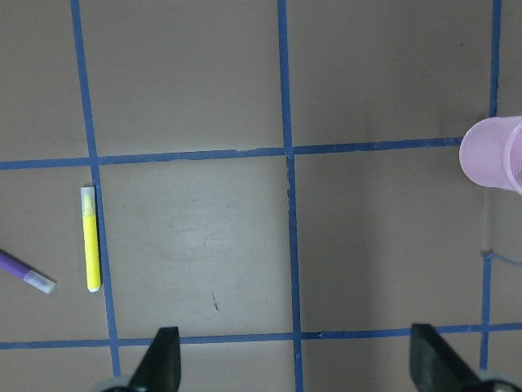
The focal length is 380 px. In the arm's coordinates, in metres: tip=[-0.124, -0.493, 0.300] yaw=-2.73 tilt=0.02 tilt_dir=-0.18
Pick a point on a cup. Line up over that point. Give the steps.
Cup: pixel (493, 154)
Where the gripper would land: (279, 218)
Error right in the image: about 0.215 m
Error up in the image: about 0.072 m
Image right, in the arm's axes = (cos(yaw), sin(yaw)) = (cos(-2.73), sin(-2.73)) = (-0.916, -0.400)
Image up, in the arm's axes = (-sin(yaw), cos(yaw)) = (0.400, -0.916)
Move = error right * image right + error up * image up = 0.215 * (-0.916, -0.400) + 0.072 * (0.400, -0.916) = (-0.168, -0.152) m
Goal = tip + move = (-0.124, -0.493) + (-0.168, -0.152) = (-0.292, -0.645) m
Distance to move = sqrt((-0.168)^2 + (-0.152)^2) = 0.227 m
Lined up already (within 0.02 m)? 0.227 >= 0.02, so no
